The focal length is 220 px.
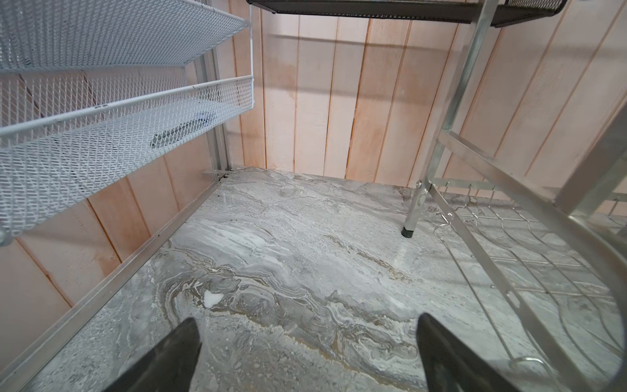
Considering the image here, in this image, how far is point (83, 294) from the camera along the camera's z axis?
0.902ft

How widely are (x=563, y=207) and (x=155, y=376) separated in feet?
0.664

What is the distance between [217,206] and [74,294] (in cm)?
19.3

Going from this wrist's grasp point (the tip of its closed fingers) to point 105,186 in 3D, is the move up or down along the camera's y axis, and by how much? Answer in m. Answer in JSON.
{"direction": "up", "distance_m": 0.062}

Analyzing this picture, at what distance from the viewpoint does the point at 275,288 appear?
0.249 m

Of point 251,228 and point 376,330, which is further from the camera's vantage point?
point 251,228

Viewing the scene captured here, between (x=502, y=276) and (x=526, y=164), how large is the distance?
0.393m

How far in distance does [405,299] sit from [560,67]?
0.440m

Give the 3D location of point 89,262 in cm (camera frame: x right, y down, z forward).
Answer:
(-27.5, 7.1, 27.8)

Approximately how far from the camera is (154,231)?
1.220ft

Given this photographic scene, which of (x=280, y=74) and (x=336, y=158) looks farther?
(x=336, y=158)

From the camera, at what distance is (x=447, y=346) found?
0.241 ft

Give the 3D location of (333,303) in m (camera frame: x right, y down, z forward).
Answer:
(0.029, 0.103, 0.239)

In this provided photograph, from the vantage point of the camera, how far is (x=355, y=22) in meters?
0.371

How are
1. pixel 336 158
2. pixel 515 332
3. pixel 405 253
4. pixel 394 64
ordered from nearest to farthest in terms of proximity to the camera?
pixel 515 332, pixel 405 253, pixel 394 64, pixel 336 158

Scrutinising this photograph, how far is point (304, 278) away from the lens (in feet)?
0.861

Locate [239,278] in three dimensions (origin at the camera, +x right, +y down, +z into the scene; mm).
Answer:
(-79, 84, 258)

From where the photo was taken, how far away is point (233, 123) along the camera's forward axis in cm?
48.8

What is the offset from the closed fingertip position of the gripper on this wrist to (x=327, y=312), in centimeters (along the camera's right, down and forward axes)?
(2.2, 5.7, 13.6)

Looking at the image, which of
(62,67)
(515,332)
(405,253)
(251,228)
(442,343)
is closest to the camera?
(442,343)

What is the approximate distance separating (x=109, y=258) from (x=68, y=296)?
0.054 m

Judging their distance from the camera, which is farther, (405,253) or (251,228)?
(251,228)

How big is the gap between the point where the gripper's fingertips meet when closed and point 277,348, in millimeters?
132

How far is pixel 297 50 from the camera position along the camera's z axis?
40.2 cm

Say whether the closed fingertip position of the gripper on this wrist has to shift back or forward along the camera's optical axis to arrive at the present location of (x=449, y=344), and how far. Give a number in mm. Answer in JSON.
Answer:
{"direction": "back", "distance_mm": 21}

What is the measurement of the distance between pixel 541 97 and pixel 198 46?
0.552 m

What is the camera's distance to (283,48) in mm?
405
